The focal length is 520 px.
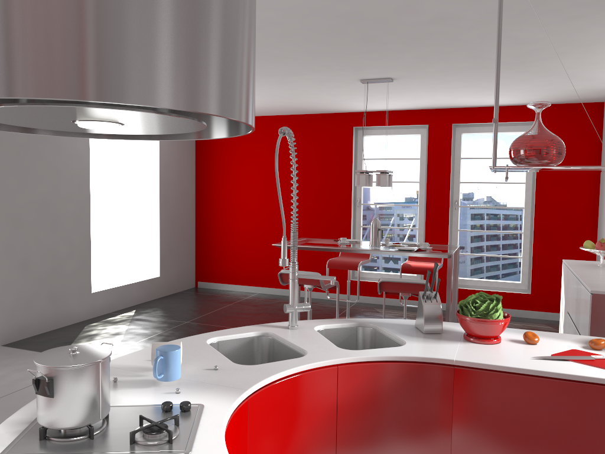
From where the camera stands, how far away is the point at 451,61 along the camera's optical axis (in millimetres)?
4289

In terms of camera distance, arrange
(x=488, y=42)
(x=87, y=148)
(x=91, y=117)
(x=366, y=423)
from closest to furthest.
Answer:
1. (x=91, y=117)
2. (x=366, y=423)
3. (x=488, y=42)
4. (x=87, y=148)

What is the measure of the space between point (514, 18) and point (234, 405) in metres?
2.88

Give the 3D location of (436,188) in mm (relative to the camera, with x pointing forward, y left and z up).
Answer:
(6779, -1739, 493)

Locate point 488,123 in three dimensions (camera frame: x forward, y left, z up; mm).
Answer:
(6541, -2327, 1294)

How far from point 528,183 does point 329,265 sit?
2717mm

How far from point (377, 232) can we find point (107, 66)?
4417 millimetres

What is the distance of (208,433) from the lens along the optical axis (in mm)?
1384

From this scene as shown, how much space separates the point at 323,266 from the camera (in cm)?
740

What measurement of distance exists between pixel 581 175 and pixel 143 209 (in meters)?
5.66

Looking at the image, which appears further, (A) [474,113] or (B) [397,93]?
(A) [474,113]

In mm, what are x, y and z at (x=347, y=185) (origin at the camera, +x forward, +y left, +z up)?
(7205, -621, 573)

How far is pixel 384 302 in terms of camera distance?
14.7ft

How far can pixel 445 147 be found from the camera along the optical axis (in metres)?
6.71

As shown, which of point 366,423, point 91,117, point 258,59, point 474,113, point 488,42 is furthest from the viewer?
point 474,113

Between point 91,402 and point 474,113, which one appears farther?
point 474,113

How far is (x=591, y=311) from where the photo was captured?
11.7 feet

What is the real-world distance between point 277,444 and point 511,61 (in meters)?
3.67

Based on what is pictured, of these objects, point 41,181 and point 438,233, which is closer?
point 41,181

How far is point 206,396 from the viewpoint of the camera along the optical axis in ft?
5.35

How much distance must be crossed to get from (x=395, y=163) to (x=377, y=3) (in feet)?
13.7

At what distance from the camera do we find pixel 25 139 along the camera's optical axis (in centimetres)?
519

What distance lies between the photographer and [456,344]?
7.31 feet
